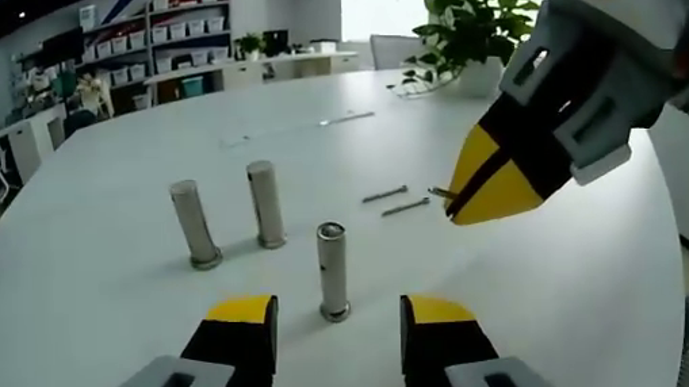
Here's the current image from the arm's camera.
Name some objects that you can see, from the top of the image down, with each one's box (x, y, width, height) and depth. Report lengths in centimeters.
1. white storage bin: [207, 16, 18, 18], 443.1 cm
2. white storage bin: [187, 19, 19, 18], 424.5 cm
3. white storage bin: [169, 22, 18, 19], 409.3 cm
4. white storage bin: [152, 26, 16, 19], 395.0 cm
5. white storage bin: [129, 30, 16, 19], 377.7 cm
6. green potted plant: [234, 32, 31, 29], 310.0 cm
7. gray office chair: [371, 35, 54, 35], 161.9 cm
8. white storage bin: [111, 35, 16, 19], 363.7 cm
9. white storage bin: [191, 50, 17, 16], 441.5 cm
10. white storage bin: [111, 68, 19, 17], 383.3 cm
11. silver metal cylinder: [246, 161, 40, 88], 18.9 cm
12. silver metal cylinder: [169, 180, 53, 89], 18.7 cm
13. silver metal cylinder: [317, 222, 34, 100], 13.1 cm

